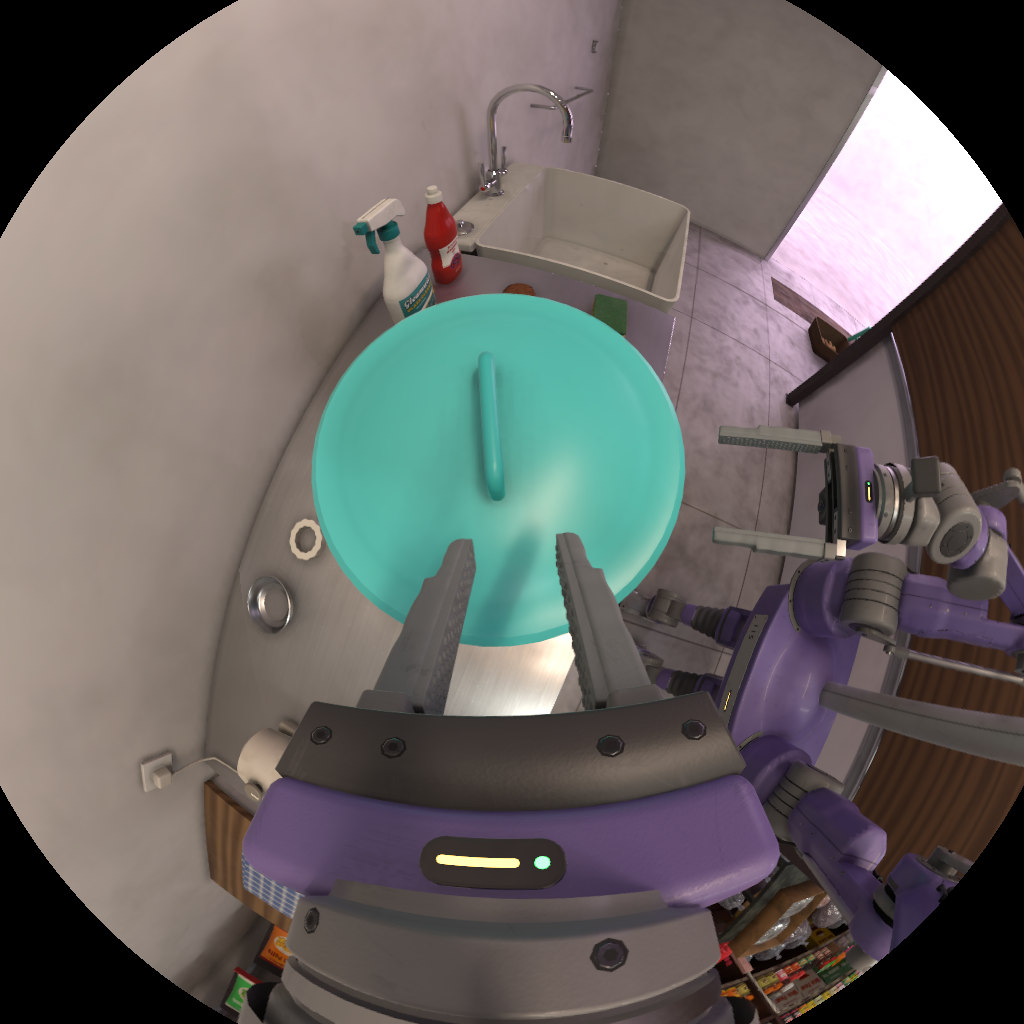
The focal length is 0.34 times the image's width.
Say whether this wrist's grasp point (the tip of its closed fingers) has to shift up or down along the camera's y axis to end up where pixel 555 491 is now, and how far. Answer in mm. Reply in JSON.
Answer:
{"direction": "up", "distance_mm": 34}

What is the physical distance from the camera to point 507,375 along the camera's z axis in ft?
0.865

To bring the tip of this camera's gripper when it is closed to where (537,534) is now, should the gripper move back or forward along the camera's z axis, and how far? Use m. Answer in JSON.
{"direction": "forward", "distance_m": 0.075}

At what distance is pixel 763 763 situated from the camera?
37.0 cm

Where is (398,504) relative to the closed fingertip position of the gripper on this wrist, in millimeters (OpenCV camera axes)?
(-85, -25, 80)

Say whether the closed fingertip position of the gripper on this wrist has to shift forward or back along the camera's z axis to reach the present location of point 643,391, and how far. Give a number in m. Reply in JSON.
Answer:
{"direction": "forward", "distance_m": 0.106}

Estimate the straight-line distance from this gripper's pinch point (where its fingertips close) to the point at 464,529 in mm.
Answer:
84

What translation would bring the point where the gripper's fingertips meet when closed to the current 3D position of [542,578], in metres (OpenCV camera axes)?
(0.020, 0.027, 0.072)

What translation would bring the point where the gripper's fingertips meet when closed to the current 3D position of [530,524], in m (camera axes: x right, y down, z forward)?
(0.011, -0.010, 0.076)

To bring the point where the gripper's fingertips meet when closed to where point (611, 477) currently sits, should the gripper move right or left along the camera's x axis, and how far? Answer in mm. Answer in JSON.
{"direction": "right", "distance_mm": 72}

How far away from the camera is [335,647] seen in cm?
48.3

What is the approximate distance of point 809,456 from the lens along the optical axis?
129.9 centimetres

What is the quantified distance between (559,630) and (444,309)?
0.299 metres

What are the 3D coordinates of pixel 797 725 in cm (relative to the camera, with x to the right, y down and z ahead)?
(53.1, 39.7, 40.8)

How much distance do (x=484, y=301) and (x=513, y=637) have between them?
296 mm

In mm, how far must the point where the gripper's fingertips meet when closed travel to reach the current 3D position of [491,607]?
90

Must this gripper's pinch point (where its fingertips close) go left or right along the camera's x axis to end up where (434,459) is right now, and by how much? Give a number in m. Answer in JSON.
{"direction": "left", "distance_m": 0.058}

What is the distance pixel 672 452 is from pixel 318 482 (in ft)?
0.956

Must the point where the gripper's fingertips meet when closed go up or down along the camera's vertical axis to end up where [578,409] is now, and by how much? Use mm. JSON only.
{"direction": "up", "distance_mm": 98}

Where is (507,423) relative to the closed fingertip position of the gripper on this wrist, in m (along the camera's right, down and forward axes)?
(-0.005, -0.085, 0.088)
